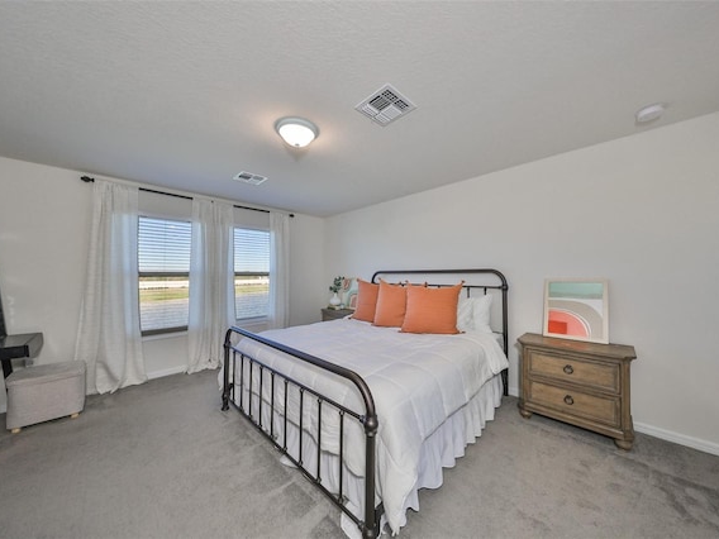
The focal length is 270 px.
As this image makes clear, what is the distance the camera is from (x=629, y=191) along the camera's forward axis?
2.04 metres

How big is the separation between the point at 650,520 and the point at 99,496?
9.76 feet

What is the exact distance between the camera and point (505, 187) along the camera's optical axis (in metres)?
2.72

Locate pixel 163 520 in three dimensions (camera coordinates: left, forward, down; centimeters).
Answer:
(99, 143, 129)

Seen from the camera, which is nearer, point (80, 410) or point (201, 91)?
point (201, 91)

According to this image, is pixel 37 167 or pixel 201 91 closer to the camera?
pixel 201 91

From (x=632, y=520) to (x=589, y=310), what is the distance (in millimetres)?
1388

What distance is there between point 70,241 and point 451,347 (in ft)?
12.9

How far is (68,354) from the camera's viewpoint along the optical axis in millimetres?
2933

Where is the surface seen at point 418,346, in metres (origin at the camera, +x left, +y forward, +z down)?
(-0.49, 2.13, 0.61)

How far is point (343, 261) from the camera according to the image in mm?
4721

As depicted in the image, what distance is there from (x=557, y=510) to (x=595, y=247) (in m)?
1.94

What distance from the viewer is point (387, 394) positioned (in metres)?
1.37

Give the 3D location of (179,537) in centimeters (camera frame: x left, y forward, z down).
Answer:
(86, 134, 129)

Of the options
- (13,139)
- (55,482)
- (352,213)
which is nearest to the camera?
(55,482)

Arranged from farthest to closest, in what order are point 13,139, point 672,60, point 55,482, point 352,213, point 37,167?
point 352,213, point 37,167, point 13,139, point 55,482, point 672,60

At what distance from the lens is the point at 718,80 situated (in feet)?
4.71

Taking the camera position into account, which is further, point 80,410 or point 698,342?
point 80,410

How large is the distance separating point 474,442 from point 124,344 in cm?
372

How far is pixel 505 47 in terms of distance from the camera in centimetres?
126

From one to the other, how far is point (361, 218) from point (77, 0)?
348 centimetres

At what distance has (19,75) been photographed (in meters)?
1.55

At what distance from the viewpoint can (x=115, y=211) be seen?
10.3ft
